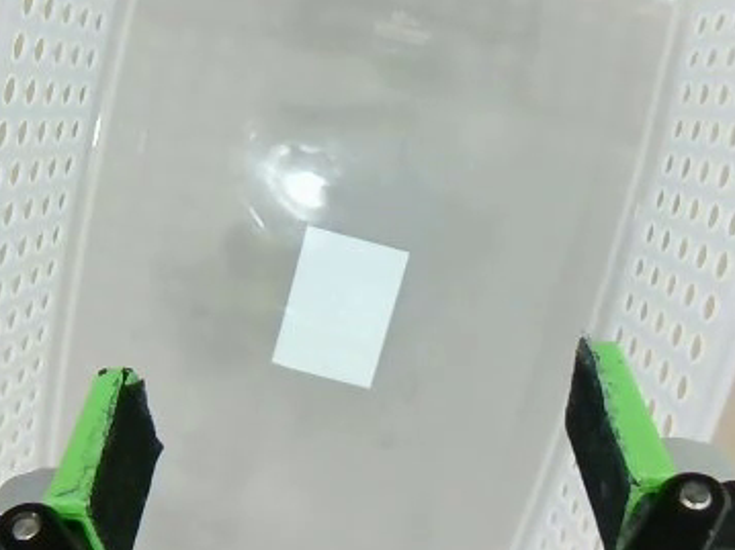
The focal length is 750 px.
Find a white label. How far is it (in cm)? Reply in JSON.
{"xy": [342, 311], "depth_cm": 25.5}
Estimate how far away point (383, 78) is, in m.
0.244
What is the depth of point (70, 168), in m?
0.238
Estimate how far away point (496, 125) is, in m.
0.246
